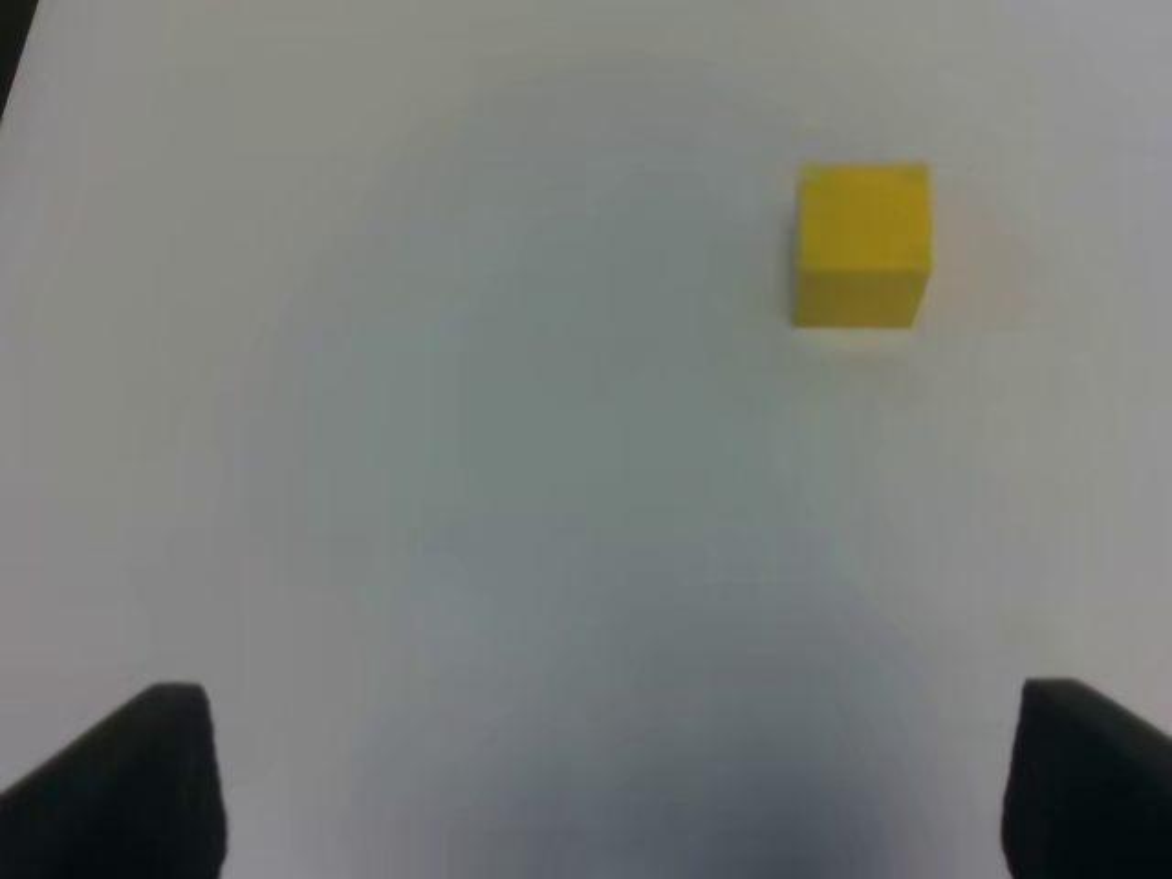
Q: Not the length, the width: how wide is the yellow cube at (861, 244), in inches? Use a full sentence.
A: To fit around the yellow cube at (861, 244), the fingers should spread 1.6 in.
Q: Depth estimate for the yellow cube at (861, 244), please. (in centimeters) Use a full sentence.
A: The estimated depth of the yellow cube at (861, 244) from the camera is 35.2 cm.
